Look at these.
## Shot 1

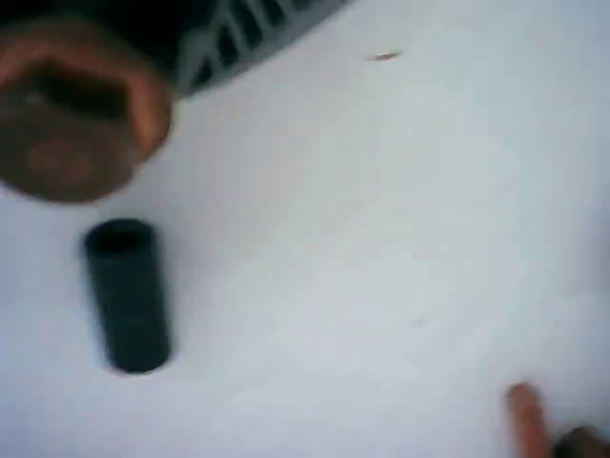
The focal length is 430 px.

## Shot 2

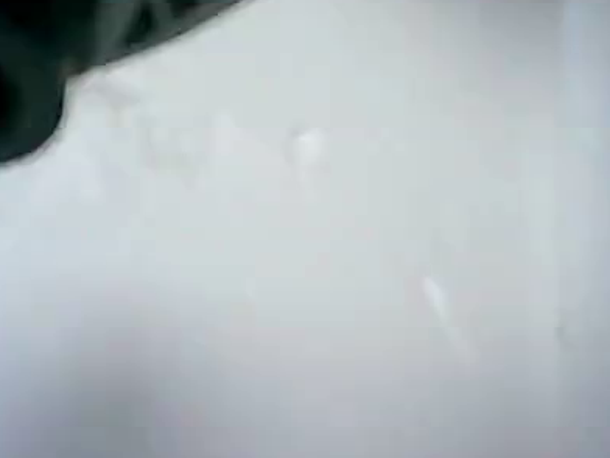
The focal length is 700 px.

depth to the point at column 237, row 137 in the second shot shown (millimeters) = 178
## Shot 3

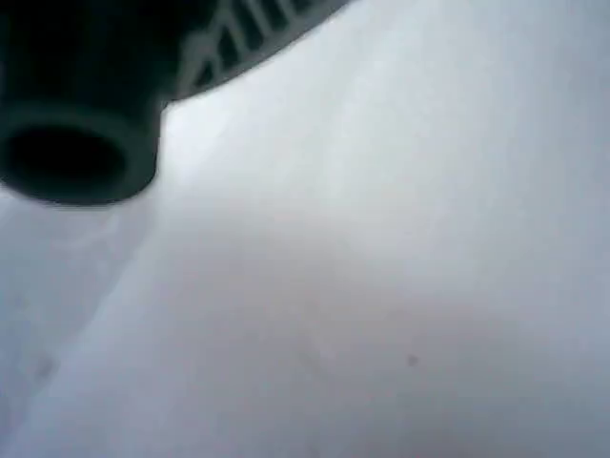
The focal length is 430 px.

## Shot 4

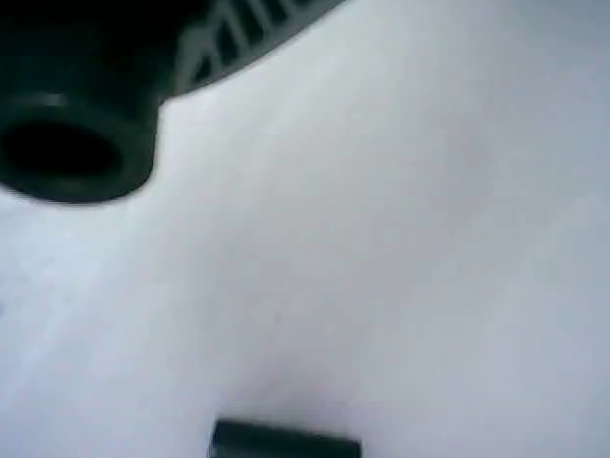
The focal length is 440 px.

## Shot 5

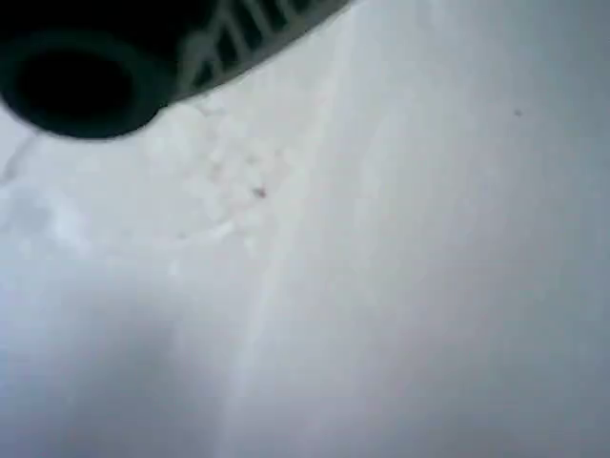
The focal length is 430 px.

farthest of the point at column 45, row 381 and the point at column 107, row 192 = point at column 45, row 381
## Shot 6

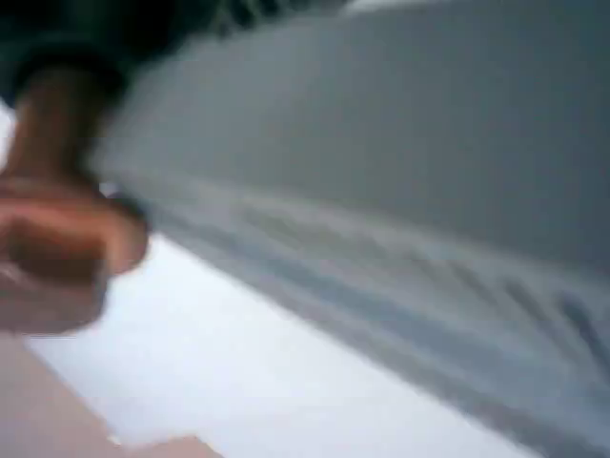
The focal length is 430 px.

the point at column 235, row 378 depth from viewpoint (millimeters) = 224
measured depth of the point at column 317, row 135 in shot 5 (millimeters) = 177
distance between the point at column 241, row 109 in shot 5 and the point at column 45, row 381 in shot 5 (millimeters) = 172
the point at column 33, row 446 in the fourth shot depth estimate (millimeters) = 203
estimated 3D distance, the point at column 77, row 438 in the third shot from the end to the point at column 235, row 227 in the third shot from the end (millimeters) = 122
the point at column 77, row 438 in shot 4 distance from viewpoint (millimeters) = 206
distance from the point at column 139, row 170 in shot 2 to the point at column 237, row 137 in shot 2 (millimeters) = 26
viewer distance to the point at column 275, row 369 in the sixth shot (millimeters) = 231
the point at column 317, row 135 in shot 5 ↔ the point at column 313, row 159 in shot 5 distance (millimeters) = 10
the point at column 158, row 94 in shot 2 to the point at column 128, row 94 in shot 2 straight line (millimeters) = 7
